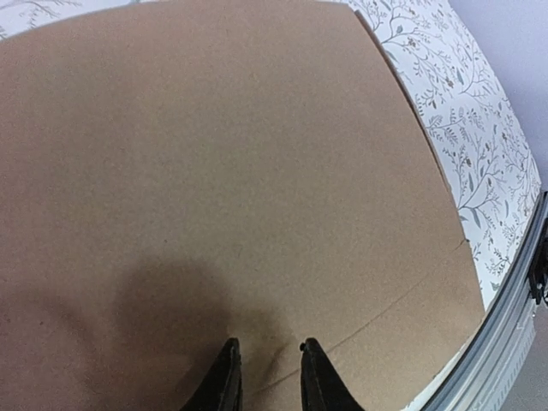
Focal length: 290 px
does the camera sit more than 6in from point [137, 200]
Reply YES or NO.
NO
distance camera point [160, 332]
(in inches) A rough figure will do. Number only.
3
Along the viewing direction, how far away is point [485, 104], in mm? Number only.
363
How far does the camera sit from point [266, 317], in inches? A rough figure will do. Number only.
4
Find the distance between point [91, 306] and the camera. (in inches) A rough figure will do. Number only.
3
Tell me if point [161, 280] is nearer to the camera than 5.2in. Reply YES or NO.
YES
